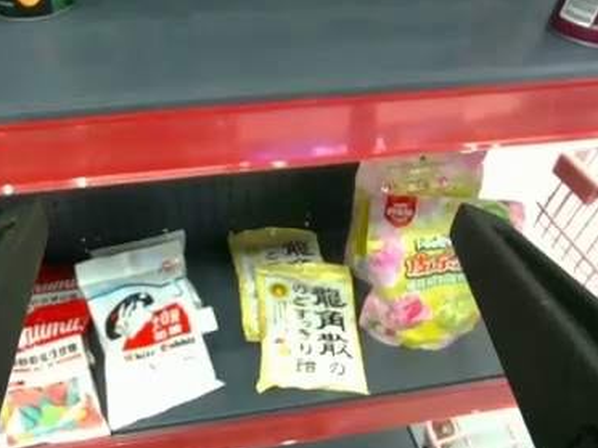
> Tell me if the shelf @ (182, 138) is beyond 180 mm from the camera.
Yes.
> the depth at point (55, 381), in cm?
56.0 cm.
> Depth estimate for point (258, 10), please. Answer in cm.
41.6 cm.
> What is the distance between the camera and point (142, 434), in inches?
22.2 in.
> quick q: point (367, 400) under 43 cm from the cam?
No.
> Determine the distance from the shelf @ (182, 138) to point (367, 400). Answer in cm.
44.7 cm.
